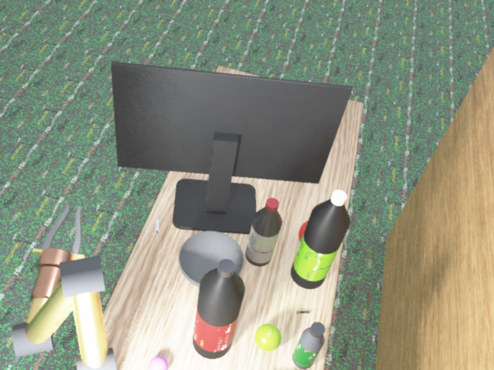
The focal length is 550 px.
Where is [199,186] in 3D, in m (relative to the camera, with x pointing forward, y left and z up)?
(1.505, 0.130, -0.005)

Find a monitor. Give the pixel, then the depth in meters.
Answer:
(222,135), 1.262 meters

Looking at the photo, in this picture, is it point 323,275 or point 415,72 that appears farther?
point 415,72

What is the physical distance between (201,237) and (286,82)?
44.5 cm

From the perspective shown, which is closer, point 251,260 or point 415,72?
point 251,260

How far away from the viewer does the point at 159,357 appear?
3.785ft

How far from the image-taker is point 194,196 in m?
1.480

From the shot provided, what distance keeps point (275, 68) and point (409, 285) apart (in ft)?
5.200

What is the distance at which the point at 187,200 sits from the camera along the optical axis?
1.470 m

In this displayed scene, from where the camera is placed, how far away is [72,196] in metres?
2.264

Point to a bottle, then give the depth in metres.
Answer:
(309, 345), 1.137 metres

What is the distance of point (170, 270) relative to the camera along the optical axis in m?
1.335

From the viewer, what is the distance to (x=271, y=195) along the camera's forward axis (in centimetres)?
153.3

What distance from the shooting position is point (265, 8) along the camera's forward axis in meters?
3.391

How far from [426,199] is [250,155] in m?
0.838

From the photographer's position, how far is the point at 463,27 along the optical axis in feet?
11.695

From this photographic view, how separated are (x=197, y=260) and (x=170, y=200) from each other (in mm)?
204

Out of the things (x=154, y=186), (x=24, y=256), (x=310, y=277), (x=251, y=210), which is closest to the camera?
(x=310, y=277)

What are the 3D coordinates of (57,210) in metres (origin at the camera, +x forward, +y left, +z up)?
(2.209, 0.761, -0.101)
